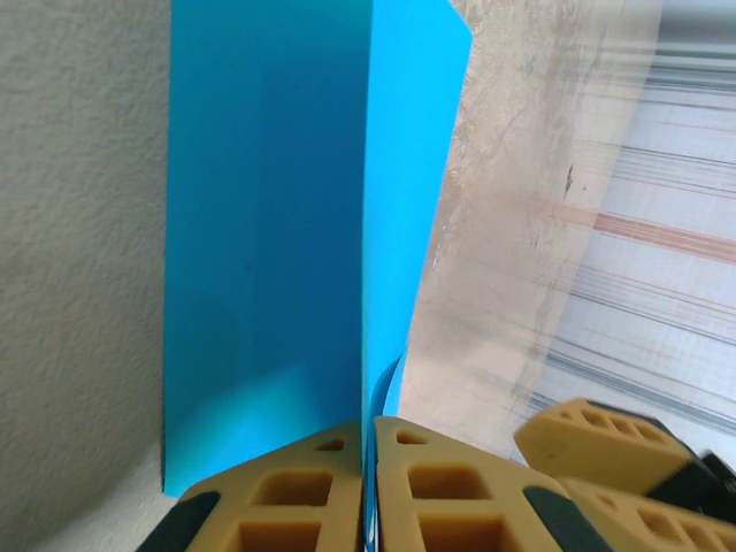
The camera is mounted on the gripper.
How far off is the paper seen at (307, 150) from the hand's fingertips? Roughly 5.9 cm.
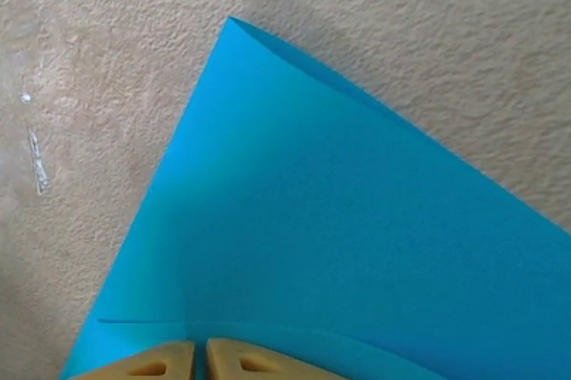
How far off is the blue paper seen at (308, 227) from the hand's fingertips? Roughly 3.6 cm.
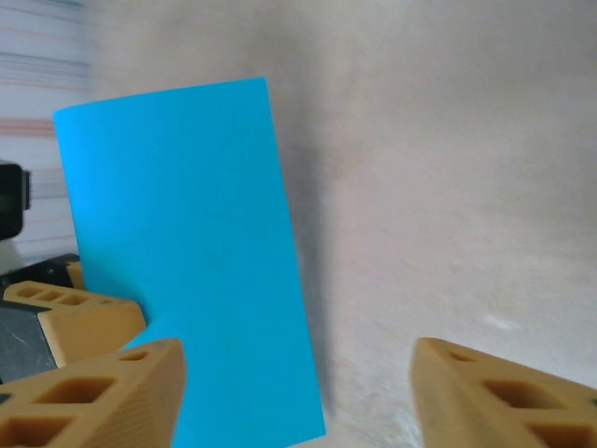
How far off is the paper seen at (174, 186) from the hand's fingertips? Roughly 11.3 cm.
